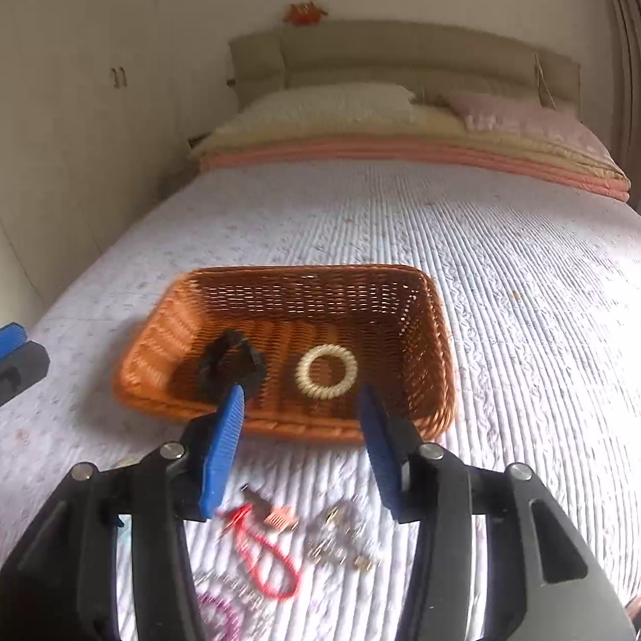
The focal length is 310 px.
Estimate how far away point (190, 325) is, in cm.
35.3
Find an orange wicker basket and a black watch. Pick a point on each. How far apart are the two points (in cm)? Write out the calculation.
Orange wicker basket: pixel (426, 343), depth ≈ 25.3 cm
Black watch: pixel (228, 366), depth ≈ 28.5 cm
Gap in the image plane ≈ 17.6 cm
Depth gap = 28.5 - 25.3 = 3.2 cm
Total distance = √(gap in the image plane² + depth gap²) = √(17.6² + 3.2²) = 17.9 cm
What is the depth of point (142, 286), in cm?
47.6
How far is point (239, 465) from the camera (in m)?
0.243
